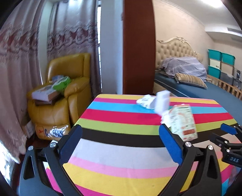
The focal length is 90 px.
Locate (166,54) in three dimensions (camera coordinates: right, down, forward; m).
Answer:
(0.974, -0.977, 1.679)

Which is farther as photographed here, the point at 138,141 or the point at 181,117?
the point at 138,141

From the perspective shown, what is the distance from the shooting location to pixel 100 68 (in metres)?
1.41

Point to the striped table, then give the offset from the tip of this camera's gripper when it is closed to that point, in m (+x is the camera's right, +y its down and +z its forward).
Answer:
(115, 150), offset (-0.014, 0.089, 0.068)

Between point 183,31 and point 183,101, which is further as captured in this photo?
point 183,31

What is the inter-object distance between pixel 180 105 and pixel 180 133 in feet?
0.24

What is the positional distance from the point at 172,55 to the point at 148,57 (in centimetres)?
154.6

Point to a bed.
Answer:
[203, 90]

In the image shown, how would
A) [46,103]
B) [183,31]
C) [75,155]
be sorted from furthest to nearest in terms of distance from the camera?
[183,31] → [46,103] → [75,155]

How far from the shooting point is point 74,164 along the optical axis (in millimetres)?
152

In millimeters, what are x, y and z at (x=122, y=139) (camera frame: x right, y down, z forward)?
(5, 107, 231)

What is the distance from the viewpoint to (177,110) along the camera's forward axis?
20.4 cm

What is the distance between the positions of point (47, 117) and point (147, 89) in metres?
1.05

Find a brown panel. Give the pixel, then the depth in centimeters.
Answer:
[138,45], 61.2 centimeters

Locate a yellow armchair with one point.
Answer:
(63, 96)

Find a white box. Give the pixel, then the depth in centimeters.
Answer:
(162,103), 29.7 centimeters

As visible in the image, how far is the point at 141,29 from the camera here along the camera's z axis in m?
0.56

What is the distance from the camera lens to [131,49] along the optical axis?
2.034 ft

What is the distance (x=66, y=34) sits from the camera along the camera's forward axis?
1229 millimetres

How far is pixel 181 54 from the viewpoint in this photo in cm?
171.7

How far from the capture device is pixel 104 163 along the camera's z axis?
16.5 cm

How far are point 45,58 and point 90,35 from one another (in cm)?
95.0
